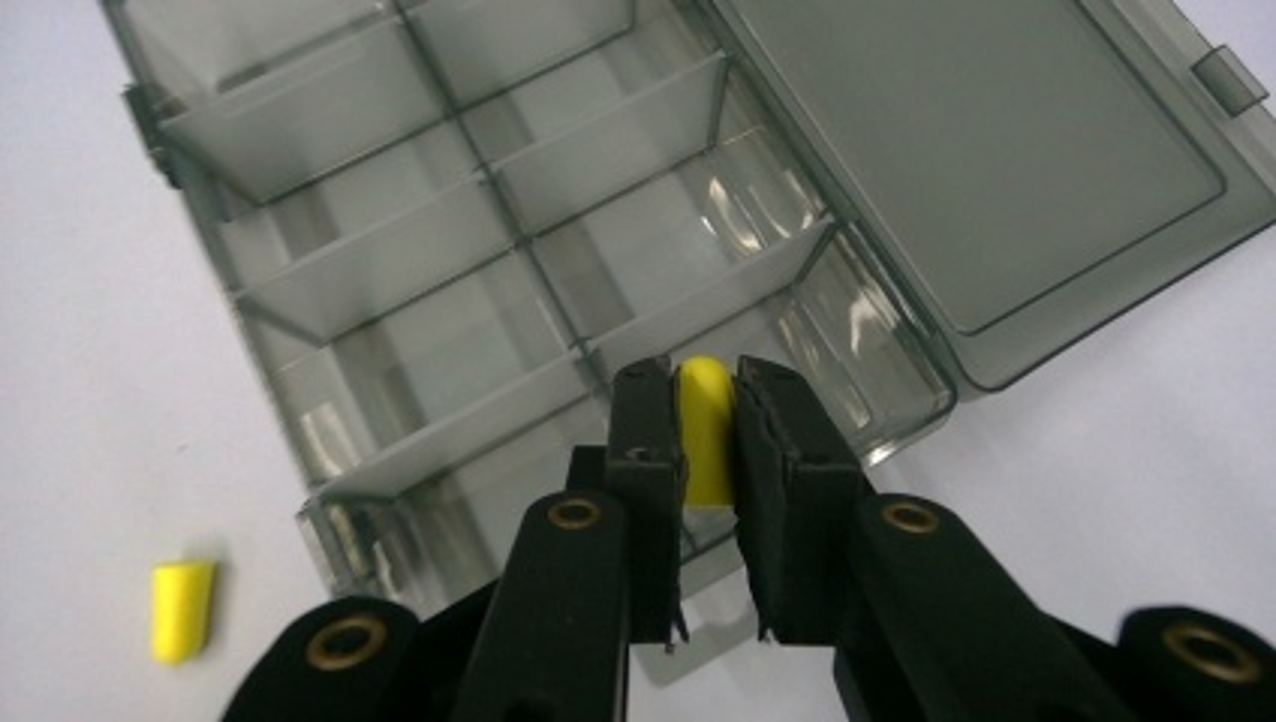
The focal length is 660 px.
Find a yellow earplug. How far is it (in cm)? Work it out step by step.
Location: (185, 579)
Opposite edges: (180, 661), (185, 564)
Span in the image = √((185 − 180)² + (661 − 564)²) = 97 px
True span ≈ 2.3 cm
Distance from the camera = focal length × true span ÷ span in the image = 660 × 2.3 ÷ 97 = 15.6 cm
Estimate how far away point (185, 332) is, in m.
0.186
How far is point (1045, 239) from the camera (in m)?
0.185
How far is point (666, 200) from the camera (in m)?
0.191
